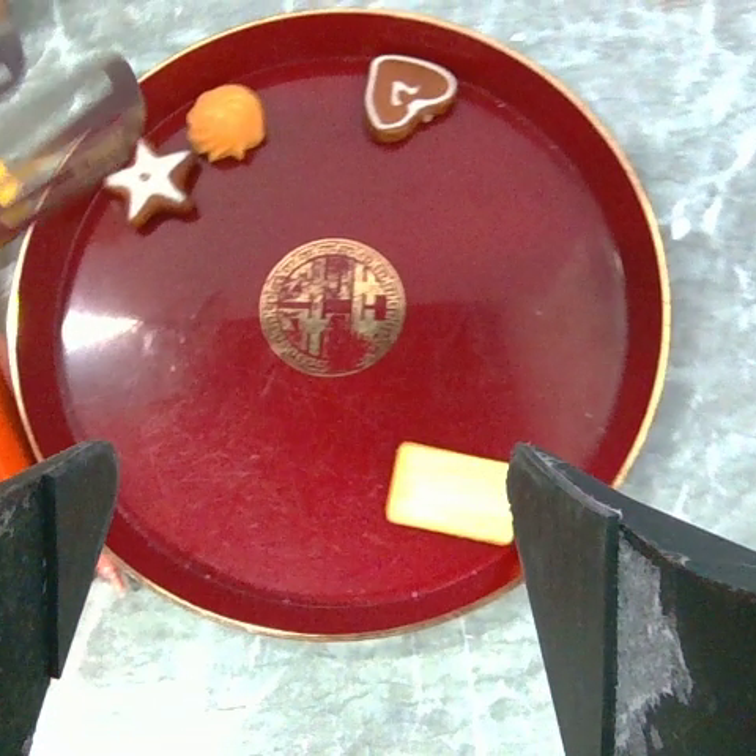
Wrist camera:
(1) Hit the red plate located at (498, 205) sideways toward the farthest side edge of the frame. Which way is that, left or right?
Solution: left
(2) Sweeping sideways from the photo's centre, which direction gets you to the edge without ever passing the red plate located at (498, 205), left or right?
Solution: left
